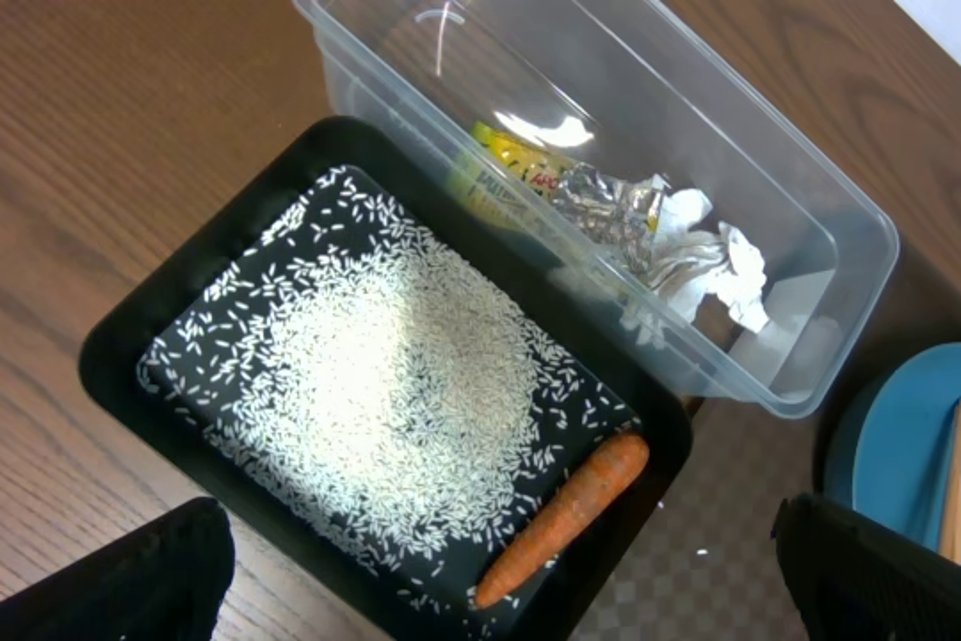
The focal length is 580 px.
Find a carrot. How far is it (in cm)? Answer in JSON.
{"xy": [609, 470], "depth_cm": 32.2}
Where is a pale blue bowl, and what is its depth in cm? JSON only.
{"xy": [890, 451], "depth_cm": 39.6}
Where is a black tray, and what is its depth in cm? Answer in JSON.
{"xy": [340, 143], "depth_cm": 32.2}
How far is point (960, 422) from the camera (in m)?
0.404
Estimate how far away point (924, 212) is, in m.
0.448
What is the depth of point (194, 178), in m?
0.316
